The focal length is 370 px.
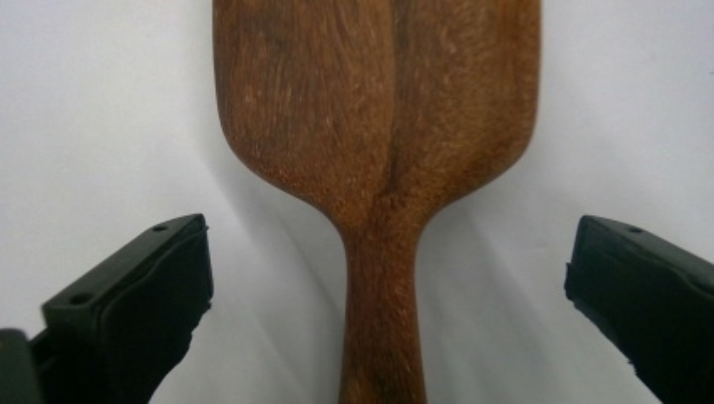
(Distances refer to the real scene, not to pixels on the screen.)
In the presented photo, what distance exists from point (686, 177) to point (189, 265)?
0.167 meters

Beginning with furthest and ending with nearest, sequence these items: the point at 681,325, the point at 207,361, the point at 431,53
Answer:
the point at 207,361
the point at 431,53
the point at 681,325

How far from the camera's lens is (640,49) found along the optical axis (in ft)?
0.453

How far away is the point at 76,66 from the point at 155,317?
0.386ft

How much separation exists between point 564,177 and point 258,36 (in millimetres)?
113

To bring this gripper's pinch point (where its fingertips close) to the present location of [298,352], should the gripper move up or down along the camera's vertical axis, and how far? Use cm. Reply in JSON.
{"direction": "down", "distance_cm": 4.5}

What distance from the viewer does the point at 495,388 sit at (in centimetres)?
12.5

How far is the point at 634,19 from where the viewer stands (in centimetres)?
14.0

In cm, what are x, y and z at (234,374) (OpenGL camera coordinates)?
(-4.1, -5.8, -12.2)

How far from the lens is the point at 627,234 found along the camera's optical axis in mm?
73

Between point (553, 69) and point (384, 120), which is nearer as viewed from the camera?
point (384, 120)

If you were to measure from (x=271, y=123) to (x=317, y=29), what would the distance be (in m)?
0.024

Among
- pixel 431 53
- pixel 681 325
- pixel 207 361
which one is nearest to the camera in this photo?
pixel 681 325

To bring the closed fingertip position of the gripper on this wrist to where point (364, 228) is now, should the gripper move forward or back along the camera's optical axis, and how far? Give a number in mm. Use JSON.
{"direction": "back", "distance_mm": 24}

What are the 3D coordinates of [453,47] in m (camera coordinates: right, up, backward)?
(0.022, 0.035, -0.083)

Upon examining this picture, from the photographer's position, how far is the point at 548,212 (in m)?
0.131

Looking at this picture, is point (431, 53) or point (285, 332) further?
point (285, 332)

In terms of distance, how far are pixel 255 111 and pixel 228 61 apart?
0.013 metres

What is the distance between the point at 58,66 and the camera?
13.4 cm

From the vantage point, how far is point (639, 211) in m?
0.132

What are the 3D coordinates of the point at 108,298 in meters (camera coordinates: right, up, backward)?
(-0.038, -0.015, -0.056)

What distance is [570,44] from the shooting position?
0.138 m

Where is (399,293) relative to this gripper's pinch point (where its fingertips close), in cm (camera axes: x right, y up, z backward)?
(0.2, -1.5, 2.5)

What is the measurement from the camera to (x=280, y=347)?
12.4 cm

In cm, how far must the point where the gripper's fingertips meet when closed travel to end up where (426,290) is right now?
3.3

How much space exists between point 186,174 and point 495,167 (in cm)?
10.4
